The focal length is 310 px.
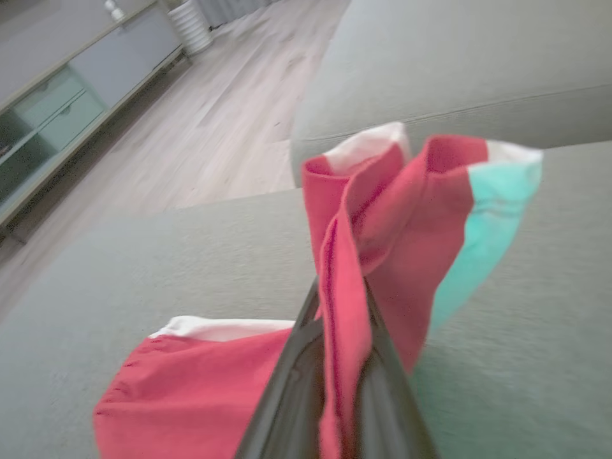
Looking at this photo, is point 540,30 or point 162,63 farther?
point 162,63

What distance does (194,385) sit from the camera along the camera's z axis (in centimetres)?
18.4

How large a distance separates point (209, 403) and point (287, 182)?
0.960 m

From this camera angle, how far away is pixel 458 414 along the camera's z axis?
150 mm

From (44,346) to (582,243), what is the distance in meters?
0.521

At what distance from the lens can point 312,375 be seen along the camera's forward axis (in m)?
0.065

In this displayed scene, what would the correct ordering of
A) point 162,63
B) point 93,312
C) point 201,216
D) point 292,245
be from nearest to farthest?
point 292,245
point 93,312
point 201,216
point 162,63

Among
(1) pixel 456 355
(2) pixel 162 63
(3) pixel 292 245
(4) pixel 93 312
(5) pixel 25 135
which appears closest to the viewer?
(1) pixel 456 355

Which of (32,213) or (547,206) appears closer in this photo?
(547,206)

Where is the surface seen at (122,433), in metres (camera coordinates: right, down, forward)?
(-0.103, 0.114, 0.173)

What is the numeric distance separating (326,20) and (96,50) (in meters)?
1.491

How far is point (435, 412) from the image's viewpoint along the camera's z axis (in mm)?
155

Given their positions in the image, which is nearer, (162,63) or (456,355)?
(456,355)

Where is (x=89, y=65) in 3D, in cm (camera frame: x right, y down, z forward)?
(-133.6, -101.4, 210.0)

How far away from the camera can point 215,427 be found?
0.163 meters

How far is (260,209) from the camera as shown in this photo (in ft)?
1.243

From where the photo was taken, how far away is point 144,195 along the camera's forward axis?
1.491 meters

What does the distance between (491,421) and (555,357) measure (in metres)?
0.049

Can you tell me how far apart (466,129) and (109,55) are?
255.5cm

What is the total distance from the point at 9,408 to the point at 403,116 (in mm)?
574

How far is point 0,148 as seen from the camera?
179.3 cm

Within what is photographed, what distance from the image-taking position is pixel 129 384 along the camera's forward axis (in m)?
0.190

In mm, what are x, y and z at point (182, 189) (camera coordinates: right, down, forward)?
(-515, -166, 1379)
